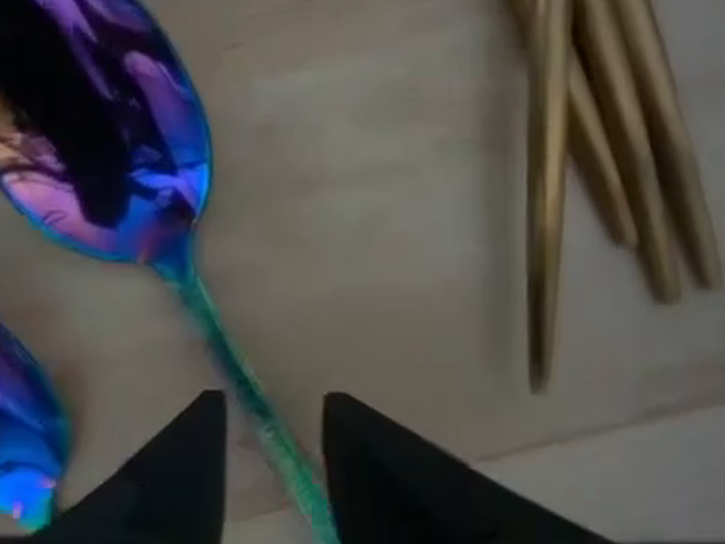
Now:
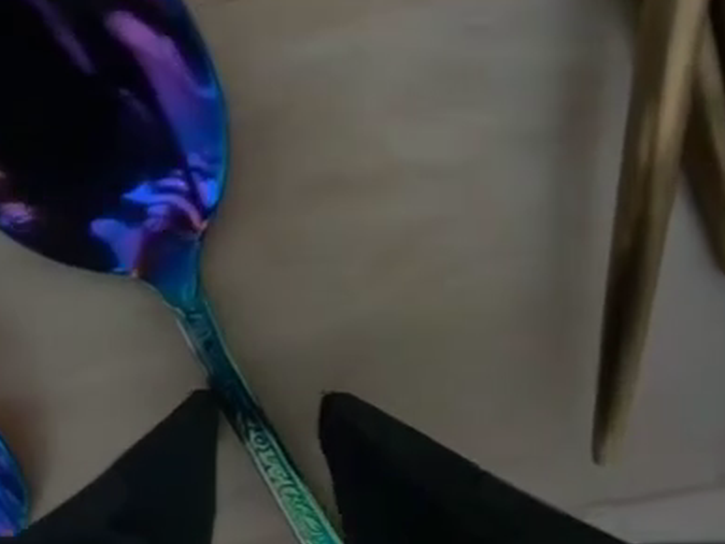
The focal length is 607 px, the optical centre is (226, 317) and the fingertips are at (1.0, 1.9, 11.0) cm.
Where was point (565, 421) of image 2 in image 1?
[500, 370]
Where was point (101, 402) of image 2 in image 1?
[127, 365]
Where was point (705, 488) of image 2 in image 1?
[627, 424]
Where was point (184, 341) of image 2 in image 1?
[186, 313]
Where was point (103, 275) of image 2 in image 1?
[116, 262]
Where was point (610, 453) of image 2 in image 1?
[546, 385]
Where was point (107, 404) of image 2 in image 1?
[131, 366]
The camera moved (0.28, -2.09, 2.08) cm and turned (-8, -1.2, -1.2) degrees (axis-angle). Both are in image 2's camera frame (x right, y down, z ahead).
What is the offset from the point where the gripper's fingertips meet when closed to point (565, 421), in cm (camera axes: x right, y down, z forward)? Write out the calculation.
Same point in image 1: (500, 370)
Lens distortion: small
Without the rotation = (500, 370) rotated by (8, 1.2, 1.2) degrees = (514, 291)
Parallax in y = 291 - 421 = -130 px
Pixels from centre = 291 - 317 = -26 px
Depth = (focal length * move down - pixels from centre * move ahead) / parallax = (607 * (-2.09) - (-26) * 2.08) / (-130) = (-1268.63 - (-54.08)) / (-130) = -1214.55 / (-130) = 9.3 cm
Right of the camera = (x - centre x) * depth / focal length = (565 - 226) * 9.3 / 607 = 5.2 cm
Down from the camera = (y - centre y) * depth / focal length = (421 - 317) * 9.3 / 607 = 1.6 cm
From the fingertips = (right, down, depth) - fingertips = (5.2, 1.6, 9.3) - (1.0, 1.9, 11.0) = (4.2, -0.3, -1.7) cm
Would the fingertips close on that exact spot? maybe
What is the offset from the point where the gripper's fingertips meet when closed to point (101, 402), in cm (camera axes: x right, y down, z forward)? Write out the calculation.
Same point in image 1: (127, 365)
Lens distortion: small
Without the rotation = (127, 365) rotated by (8, 1.2, 1.2) degrees = (140, 278)
Parallax in y = 278 - 402 = -124 px
Pixels from centre = 278 - 317 = -39 px
Depth = (focal length * move down - pixels from centre * move ahead) / parallax = (607 * (-2.09) - (-39) * 2.08) / (-124) = (-1268.63 - (-81.12)) / (-124) = -1187.51 / (-124) = 9.6 cm
Right of the camera = (x - centre x) * depth / focal length = (101 - 226) * 9.6 / 607 = -2.0 cm
Down from the camera = (y - centre y) * depth / focal length = (402 - 317) * 9.6 / 607 = 1.3 cm
From the fingertips = (right, down, depth) - fingertips = (-2.0, 1.3, 9.6) - (1.0, 1.9, 11.0) = (-3.0, -0.6, -1.4) cm
Would the fingertips close on that exact spot? maybe
